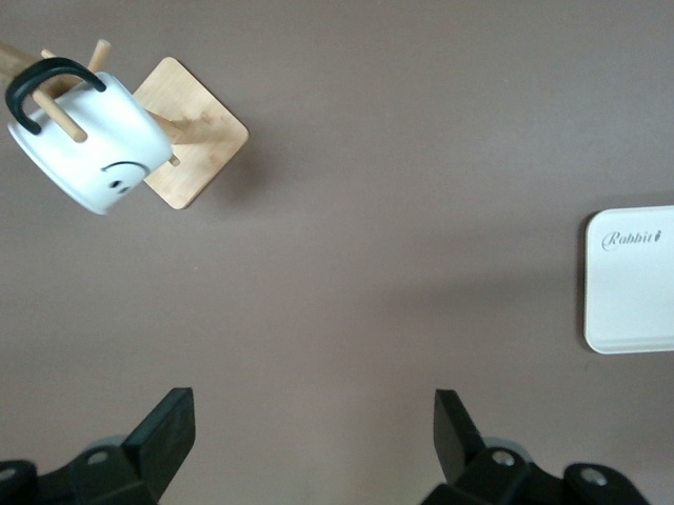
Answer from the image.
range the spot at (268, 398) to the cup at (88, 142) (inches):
18.4
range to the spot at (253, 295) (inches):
24.7
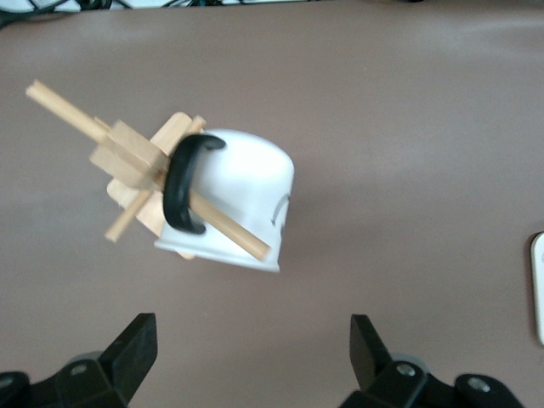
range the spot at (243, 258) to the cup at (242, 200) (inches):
1.5
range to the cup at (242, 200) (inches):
8.5
